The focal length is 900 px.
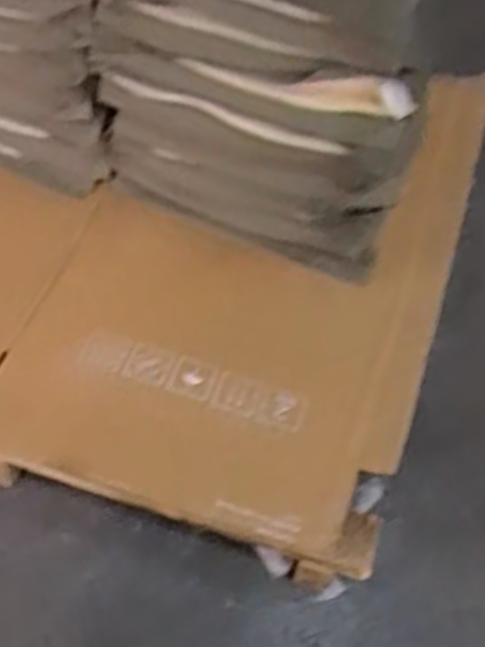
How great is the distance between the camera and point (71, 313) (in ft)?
4.50

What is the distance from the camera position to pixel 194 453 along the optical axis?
4.168 feet

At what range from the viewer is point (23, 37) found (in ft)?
4.53

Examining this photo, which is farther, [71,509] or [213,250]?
[213,250]

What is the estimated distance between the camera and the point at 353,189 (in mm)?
1333

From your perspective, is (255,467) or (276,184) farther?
(276,184)

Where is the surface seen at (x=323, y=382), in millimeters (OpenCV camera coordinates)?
(119, 87, 1341)

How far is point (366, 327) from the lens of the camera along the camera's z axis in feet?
4.63

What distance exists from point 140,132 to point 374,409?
56.4 cm

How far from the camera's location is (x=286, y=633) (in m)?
1.24

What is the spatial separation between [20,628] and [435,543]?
1.974 ft

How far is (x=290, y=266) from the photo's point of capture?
1.48 meters

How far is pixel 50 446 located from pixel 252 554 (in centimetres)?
32.6

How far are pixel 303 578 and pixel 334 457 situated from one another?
0.18 meters

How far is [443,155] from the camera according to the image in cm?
165.7

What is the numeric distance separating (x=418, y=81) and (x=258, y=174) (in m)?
0.29

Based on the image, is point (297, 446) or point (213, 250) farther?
point (213, 250)

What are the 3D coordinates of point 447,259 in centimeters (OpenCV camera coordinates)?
(33.7, -10.5, 150.5)

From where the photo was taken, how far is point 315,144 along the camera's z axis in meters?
1.30

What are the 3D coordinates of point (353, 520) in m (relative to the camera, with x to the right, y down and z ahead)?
(0.150, 0.268, 1.232)

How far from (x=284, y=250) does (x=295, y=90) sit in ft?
1.02
